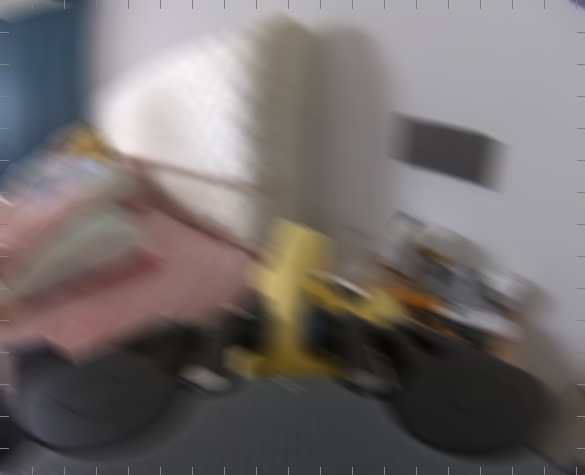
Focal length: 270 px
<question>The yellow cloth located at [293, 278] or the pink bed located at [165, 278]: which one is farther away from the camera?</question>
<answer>the pink bed</answer>
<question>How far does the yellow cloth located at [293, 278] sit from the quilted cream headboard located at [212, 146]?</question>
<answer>0.512 m</answer>
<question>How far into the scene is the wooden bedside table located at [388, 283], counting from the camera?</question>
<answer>0.476 m</answer>
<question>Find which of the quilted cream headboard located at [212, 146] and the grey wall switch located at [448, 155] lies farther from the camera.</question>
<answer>the quilted cream headboard</answer>
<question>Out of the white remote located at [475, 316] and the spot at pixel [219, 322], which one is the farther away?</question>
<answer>the white remote located at [475, 316]</answer>
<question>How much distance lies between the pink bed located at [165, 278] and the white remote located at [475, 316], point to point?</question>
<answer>0.565 m</answer>
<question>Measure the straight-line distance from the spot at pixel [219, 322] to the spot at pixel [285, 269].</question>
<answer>0.063 m</answer>
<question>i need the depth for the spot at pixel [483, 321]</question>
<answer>0.345 m</answer>
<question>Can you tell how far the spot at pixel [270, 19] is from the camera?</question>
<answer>0.489 m</answer>
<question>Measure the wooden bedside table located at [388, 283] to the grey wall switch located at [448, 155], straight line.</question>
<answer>0.254 m</answer>
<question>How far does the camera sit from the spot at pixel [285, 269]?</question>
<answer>0.144 m</answer>
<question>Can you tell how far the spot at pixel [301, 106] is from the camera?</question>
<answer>0.497 m</answer>
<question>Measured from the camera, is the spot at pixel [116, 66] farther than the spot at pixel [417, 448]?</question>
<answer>yes</answer>
